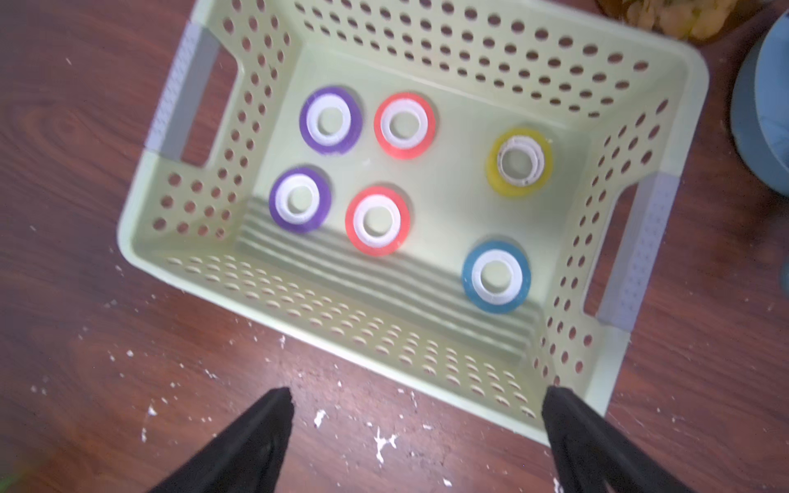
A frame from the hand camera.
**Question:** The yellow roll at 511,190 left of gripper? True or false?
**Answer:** false

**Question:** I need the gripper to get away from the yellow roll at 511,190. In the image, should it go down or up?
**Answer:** down

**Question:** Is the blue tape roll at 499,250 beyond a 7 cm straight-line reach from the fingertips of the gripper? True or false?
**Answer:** true

